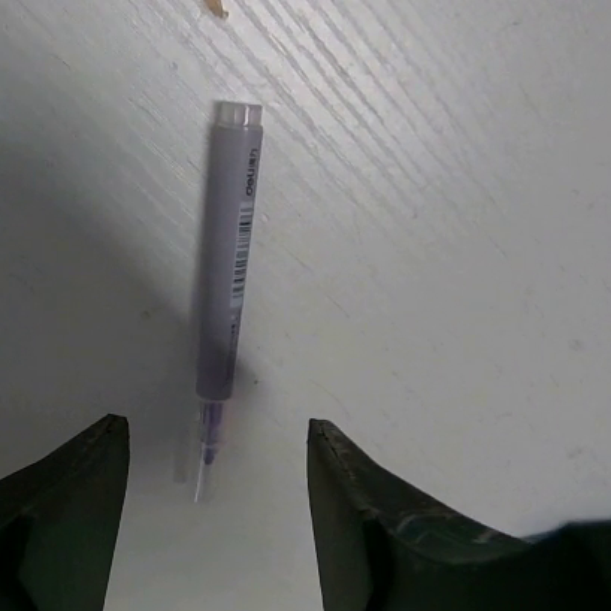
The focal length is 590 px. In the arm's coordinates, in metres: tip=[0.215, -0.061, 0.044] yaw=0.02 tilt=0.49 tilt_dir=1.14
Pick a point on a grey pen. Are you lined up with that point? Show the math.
Grey pen: pixel (236, 130)
Going straight down, the gripper lands at: (196, 375)
Offset right in the picture ≈ 0.011 m
Offset up in the picture ≈ 0.069 m
Picture right, in the arm's axes = (cos(yaw), sin(yaw)) = (cos(0.02), sin(0.02)) = (1.000, 0.020)
Picture up, in the arm's axes = (-sin(yaw), cos(yaw)) = (-0.020, 1.000)
Move = offset right × picture right + offset up × picture up = 0.011 × (1.000, 0.020) + 0.069 × (-0.020, 1.000) = (0.010, 0.069) m
Goal = tip + move = (0.215, -0.061) + (0.010, 0.069) = (0.225, 0.008) m
Distance to move = √(0.010² + 0.069²) = 0.070 m
Lined up (within 0.02 m)? 0.070 ≥ 0.02, so no
